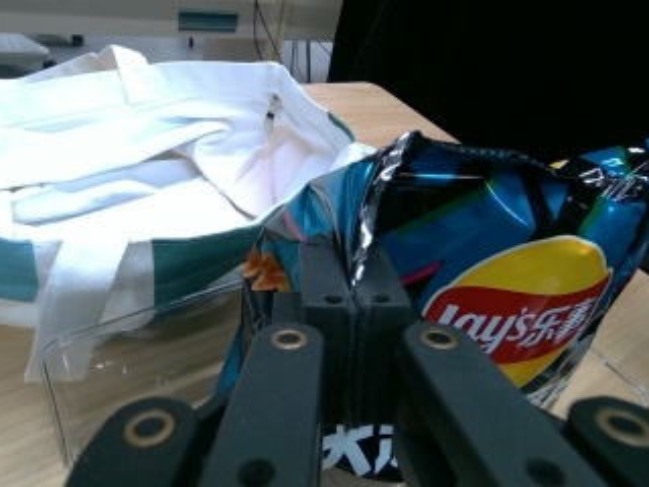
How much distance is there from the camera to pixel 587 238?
12.1 centimetres

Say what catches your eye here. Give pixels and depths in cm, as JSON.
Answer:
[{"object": "bag", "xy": [520, 264], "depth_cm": 12.2}]

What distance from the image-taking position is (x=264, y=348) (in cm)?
6.8

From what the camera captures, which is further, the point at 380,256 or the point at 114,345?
the point at 114,345

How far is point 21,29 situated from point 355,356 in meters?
1.51

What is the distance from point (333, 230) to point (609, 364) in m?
0.35

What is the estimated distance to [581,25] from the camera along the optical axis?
111.9 centimetres

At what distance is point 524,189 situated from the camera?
111 millimetres

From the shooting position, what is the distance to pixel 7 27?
1.14m

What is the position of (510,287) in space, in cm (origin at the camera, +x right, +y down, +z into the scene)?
(5.1, 1.2, 12.6)

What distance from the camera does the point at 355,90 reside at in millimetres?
676

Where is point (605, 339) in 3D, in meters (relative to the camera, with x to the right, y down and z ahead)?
(0.234, 0.081, 0.385)

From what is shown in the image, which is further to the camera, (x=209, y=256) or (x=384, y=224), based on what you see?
(x=209, y=256)

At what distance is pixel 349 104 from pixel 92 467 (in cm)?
62.5

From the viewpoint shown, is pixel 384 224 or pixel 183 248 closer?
pixel 384 224

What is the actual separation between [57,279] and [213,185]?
0.756 ft

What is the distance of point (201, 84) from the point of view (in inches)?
14.35

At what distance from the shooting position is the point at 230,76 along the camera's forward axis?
0.36 metres
